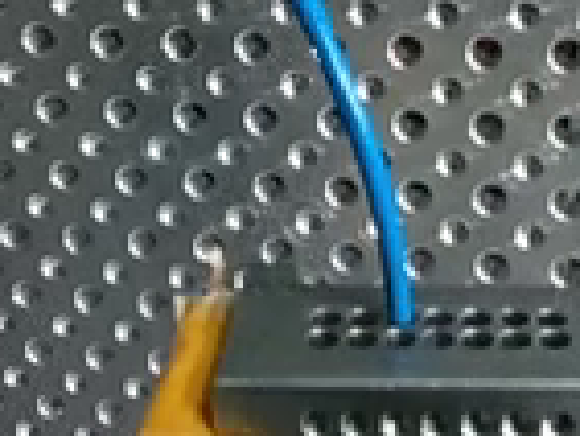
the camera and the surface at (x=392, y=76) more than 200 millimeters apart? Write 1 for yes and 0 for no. 1
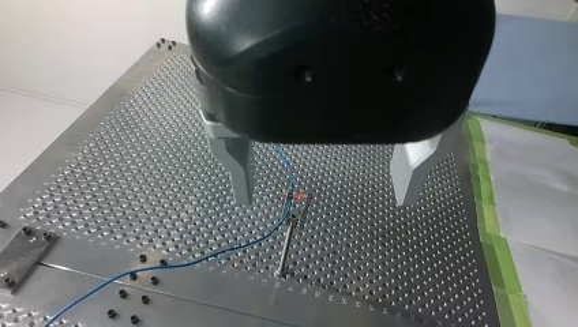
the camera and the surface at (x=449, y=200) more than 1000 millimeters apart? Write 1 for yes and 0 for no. 0
